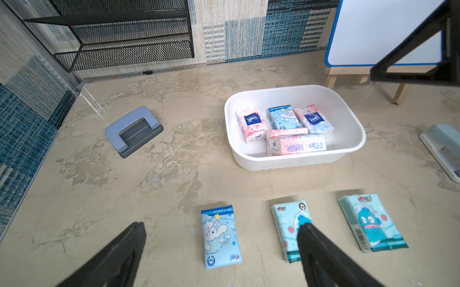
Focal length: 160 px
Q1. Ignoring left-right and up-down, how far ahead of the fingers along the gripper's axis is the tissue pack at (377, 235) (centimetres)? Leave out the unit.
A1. 8.0

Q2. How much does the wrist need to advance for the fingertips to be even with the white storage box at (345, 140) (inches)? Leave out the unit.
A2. 8.6

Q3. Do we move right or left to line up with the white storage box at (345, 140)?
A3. right

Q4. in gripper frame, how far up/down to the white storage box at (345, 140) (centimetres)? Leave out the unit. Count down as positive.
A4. 5.7

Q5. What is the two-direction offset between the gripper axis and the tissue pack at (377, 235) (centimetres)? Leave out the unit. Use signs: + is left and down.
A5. (-21.6, 12.6)

